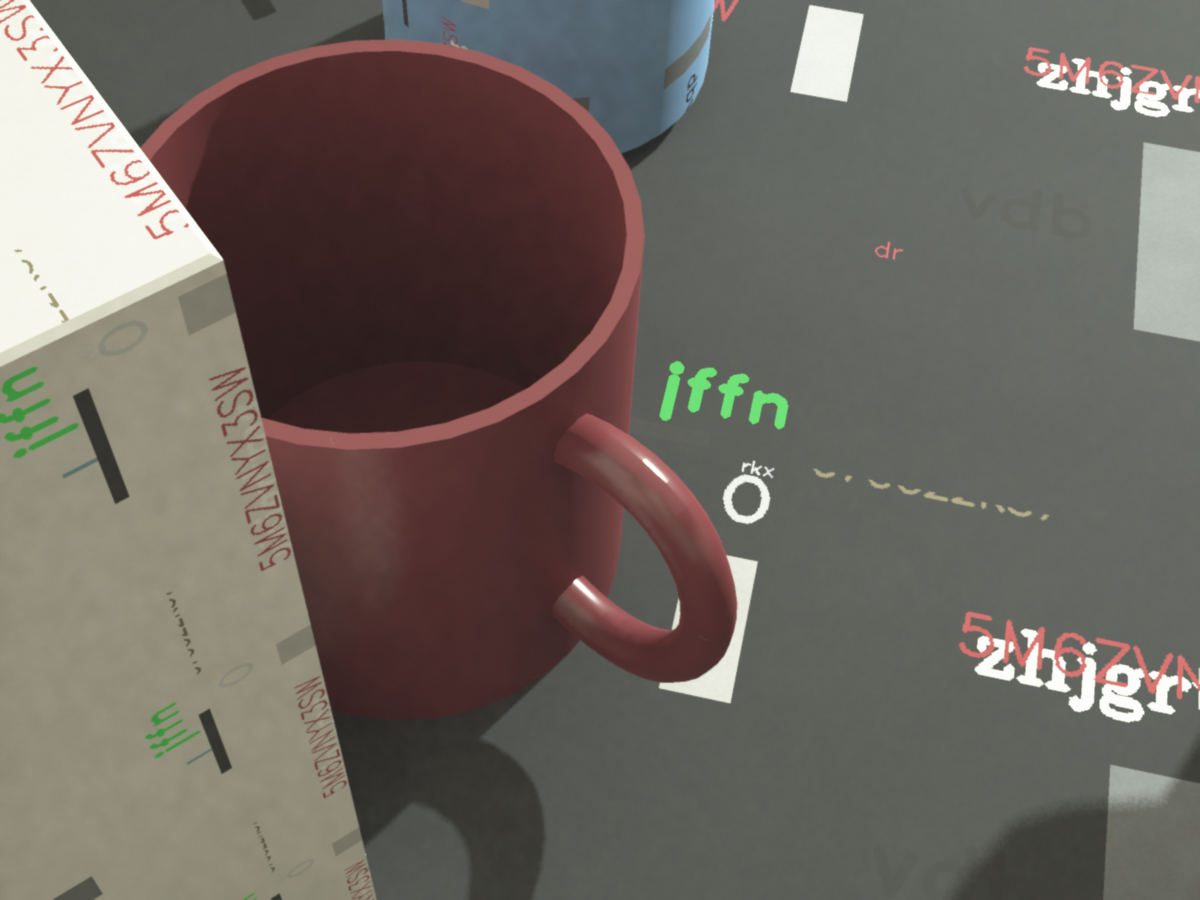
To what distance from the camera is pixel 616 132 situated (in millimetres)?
417

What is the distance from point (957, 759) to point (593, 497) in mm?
96

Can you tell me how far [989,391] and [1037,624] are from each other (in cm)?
6.1

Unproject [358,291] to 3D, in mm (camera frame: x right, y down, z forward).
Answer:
(-52, -34, 365)

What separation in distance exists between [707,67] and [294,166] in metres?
0.159

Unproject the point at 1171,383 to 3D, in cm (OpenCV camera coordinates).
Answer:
(13.4, -1.6, 39.7)

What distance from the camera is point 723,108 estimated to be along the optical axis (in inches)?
17.43

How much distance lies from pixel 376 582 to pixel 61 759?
0.095 meters

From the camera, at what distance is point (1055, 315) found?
16.04 inches

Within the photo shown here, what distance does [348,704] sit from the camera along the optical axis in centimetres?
33.9

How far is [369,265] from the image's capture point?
1.177 feet

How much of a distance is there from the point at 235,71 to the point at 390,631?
0.648 ft

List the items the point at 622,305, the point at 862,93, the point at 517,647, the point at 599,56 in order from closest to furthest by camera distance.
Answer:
the point at 622,305 < the point at 517,647 < the point at 599,56 < the point at 862,93

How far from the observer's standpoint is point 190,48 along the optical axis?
44.9 centimetres

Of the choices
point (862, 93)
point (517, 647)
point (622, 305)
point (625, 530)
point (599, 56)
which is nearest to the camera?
point (622, 305)

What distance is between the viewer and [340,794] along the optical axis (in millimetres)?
263

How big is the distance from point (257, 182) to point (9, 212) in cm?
16.8

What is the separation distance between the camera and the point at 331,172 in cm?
33.3

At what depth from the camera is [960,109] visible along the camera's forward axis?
1.461 ft

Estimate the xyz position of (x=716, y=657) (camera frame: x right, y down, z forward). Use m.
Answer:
(0.021, 0.037, 0.299)

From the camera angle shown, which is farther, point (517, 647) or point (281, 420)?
point (281, 420)

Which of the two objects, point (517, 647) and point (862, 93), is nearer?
point (517, 647)

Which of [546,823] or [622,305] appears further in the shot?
[546,823]
